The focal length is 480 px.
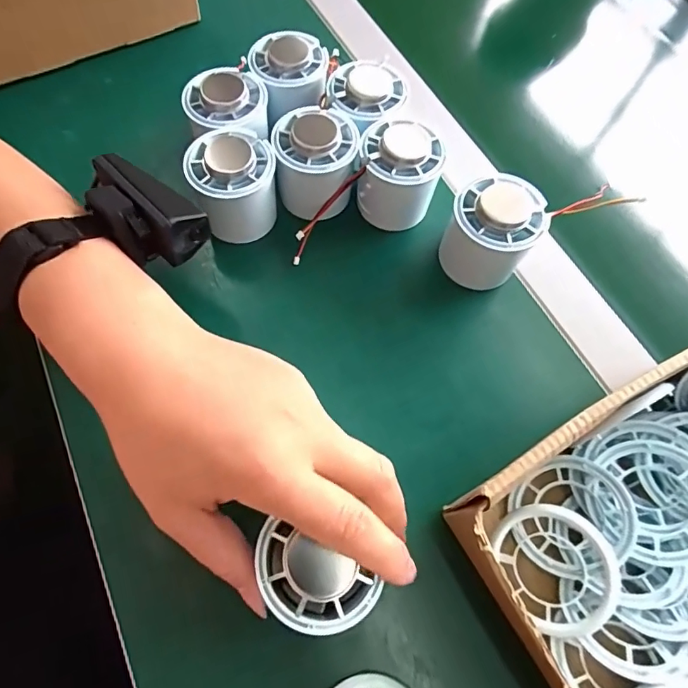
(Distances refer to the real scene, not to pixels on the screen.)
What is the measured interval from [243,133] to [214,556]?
241 millimetres

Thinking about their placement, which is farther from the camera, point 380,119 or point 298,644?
point 380,119

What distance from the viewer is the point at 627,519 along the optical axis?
0.797ft

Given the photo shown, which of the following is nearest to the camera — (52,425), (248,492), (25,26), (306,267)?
(248,492)

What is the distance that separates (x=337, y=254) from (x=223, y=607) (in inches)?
8.90

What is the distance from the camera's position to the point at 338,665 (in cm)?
24.1

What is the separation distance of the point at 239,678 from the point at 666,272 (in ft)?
1.177

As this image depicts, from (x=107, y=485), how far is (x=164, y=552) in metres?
0.047

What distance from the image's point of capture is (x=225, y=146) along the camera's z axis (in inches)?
11.29

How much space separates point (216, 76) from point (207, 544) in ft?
0.933

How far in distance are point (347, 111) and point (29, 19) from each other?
0.288 metres

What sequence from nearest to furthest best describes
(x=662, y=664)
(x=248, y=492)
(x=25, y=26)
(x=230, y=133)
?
(x=248, y=492), (x=662, y=664), (x=230, y=133), (x=25, y=26)

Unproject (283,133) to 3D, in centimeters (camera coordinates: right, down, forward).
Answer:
(-3.9, -13.4, 30.1)

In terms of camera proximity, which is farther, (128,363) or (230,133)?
(230,133)

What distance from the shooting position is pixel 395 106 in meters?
0.314

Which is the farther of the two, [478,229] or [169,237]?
[478,229]

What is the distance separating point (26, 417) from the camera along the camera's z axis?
86.7 centimetres

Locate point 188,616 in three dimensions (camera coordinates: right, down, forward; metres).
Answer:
(-0.081, 0.140, 0.253)

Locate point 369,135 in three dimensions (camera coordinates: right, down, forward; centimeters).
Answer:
(1.6, -13.2, 30.2)

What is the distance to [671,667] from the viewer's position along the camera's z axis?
226 millimetres

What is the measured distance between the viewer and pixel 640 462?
0.849ft

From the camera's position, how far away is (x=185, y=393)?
0.198 meters

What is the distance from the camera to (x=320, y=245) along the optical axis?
341 millimetres
